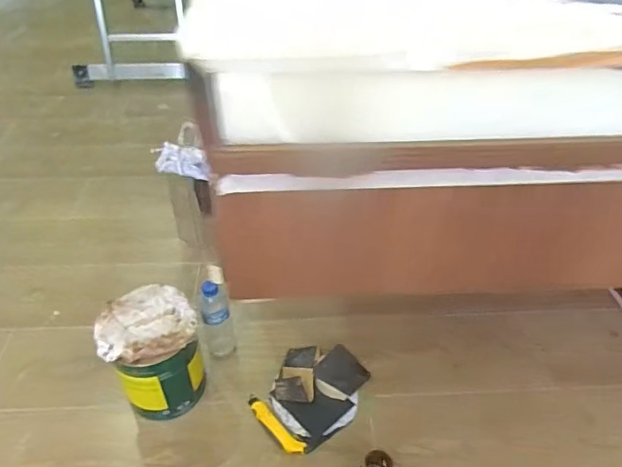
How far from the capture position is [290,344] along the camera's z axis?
1077 millimetres

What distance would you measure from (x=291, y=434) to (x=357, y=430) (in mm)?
130

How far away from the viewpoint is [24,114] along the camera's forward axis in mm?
1893

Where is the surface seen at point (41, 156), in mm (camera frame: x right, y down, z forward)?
(-942, -270, 1633)

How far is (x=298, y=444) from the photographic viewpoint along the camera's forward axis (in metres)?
0.90

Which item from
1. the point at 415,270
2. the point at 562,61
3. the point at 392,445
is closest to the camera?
the point at 562,61

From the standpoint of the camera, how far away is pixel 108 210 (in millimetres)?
1428

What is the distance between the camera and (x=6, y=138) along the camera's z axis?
1.75 meters

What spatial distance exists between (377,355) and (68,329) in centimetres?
70.2

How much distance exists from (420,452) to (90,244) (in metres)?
1.03

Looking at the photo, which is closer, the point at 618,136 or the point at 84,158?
the point at 618,136

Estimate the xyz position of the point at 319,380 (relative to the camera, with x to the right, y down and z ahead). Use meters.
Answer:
(0.018, 0.311, 1.006)

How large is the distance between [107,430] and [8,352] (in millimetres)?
316

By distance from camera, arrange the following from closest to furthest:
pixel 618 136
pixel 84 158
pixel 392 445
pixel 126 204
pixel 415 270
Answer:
1. pixel 618 136
2. pixel 415 270
3. pixel 392 445
4. pixel 126 204
5. pixel 84 158

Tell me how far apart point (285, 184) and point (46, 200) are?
1358mm

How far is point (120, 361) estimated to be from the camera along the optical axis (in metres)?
0.82

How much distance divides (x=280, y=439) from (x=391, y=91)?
78.3cm

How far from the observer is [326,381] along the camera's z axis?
3.306 ft

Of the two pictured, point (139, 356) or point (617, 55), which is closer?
point (617, 55)

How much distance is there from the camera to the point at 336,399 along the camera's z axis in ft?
3.23

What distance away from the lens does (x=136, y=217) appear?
141.2cm

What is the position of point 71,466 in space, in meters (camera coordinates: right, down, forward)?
(-0.437, 0.424, 0.858)
